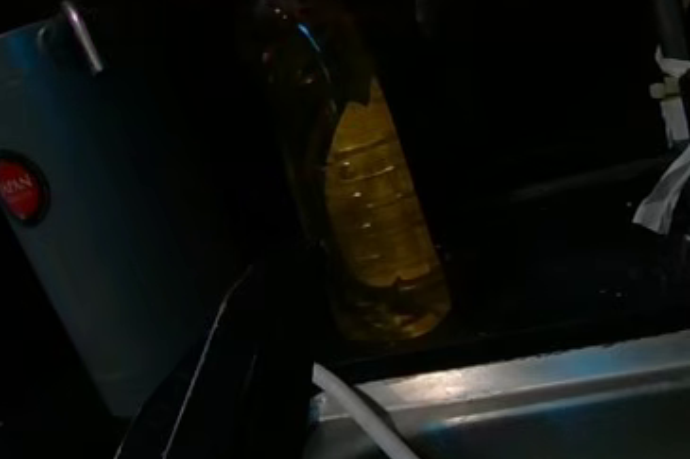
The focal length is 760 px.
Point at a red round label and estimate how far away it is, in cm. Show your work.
Pixel: (19, 186)
Opposite edges: (5, 157), (37, 219)
Size in pixels = √((37 − 5)² + (219 − 157)²) = 70 px
Actual size ≈ 3.9 cm
Depth = focal length × actual size / size in pixels = 760 × 3.9 / 70 = 42.3 cm
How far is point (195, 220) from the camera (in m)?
0.465
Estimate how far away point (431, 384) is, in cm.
43.8
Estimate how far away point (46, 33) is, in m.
0.413
